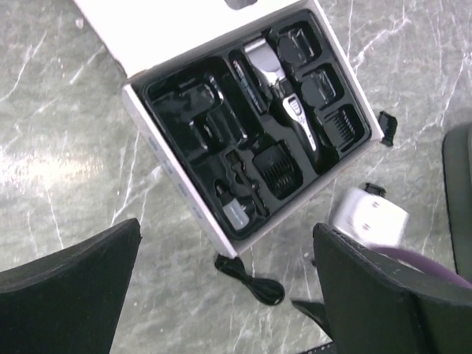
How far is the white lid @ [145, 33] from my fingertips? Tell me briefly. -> Around 245 millimetres to the white lid @ [145, 33].
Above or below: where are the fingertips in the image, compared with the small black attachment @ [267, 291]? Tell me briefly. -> In the image, the fingertips are above the small black attachment @ [267, 291].
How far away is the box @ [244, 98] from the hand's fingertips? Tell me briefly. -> 242 millimetres, roughly.
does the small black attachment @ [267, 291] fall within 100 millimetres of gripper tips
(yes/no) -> no
